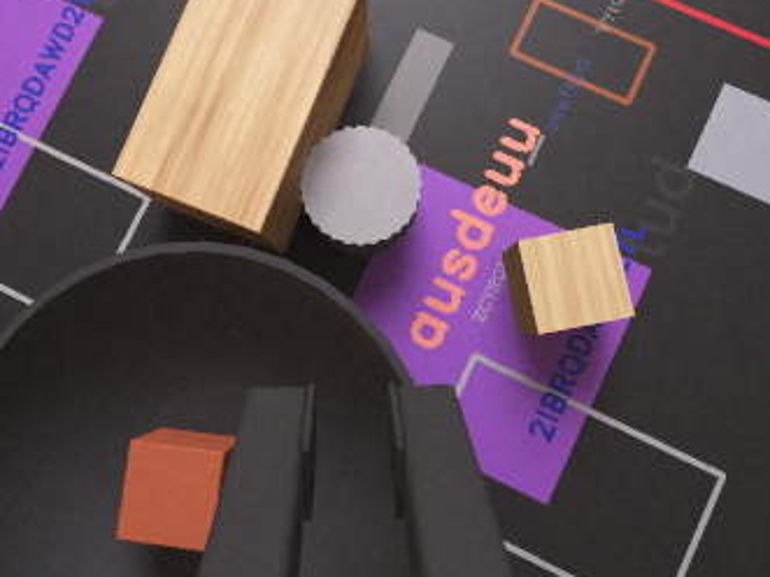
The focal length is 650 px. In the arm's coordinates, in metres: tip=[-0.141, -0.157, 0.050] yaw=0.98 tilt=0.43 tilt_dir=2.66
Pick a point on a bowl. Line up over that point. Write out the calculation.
Bowl: pixel (175, 373)
Where the gripper would land: (363, 389)
Offset right in the picture ≈ -0.068 m
Offset up in the picture ≈ 0.006 m
Picture right, in the arm's axes = (cos(yaw), sin(yaw)) = (cos(0.98), sin(0.98)) = (0.557, 0.830)
Picture up, in the arm's axes = (-sin(yaw), cos(yaw)) = (-0.830, 0.557)
Move = offset right * picture right + offset up * picture up = -0.068 * (0.557, 0.830) + 0.006 * (-0.830, 0.557) = (-0.043, -0.053) m
Target = tip + move = (-0.141, -0.157) + (-0.043, -0.053) = (-0.184, -0.210) m
Length of the move = sqrt((-0.043)^2 + (-0.053)^2) = 0.068 m
Lined up before moving (within 0.02 m)? 0.068 >= 0.02, so no
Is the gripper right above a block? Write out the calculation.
Block: pixel (173, 487)
Where the gripper would land: (363, 389)
Offset right in the picture ≈ -0.058 m
Offset up in the picture ≈ -0.027 m
Picture right, in the arm's axes = (cos(yaw), sin(yaw)) = (cos(0.98), sin(0.98)) = (0.557, 0.830)
Picture up, in the arm's axes = (-sin(yaw), cos(yaw)) = (-0.830, 0.557)
Move = offset right * picture right + offset up * picture up = -0.058 * (0.557, 0.830) + (-0.027) * (-0.830, 0.557) = (-0.010, -0.063) m
Target = tip + move = (-0.141, -0.157) + (-0.010, -0.063) = (-0.151, -0.220) m
Length of the move = sqrt((-0.010)^2 + (-0.063)^2) = 0.064 m
Lined up (within 0.02 m)? 0.064 >= 0.02, so no
